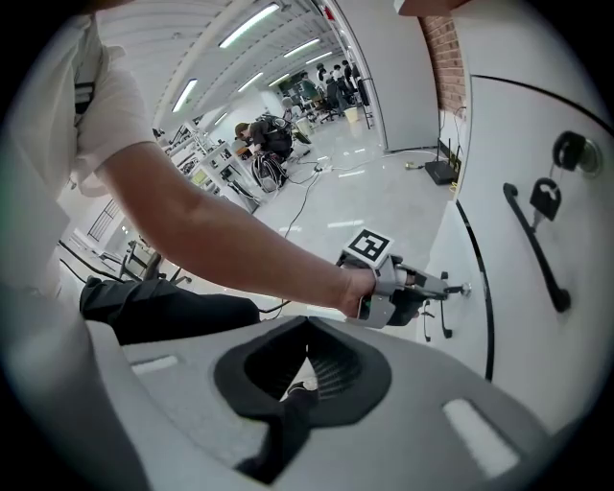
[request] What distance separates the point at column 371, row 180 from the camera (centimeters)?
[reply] It's 105.4 cm away.
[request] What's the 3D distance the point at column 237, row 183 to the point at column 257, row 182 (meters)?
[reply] Around 0.277 m, point to point.
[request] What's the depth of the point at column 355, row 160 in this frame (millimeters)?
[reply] That's 1341 mm.
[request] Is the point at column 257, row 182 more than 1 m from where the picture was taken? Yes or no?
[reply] Yes
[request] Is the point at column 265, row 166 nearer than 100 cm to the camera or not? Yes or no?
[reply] No
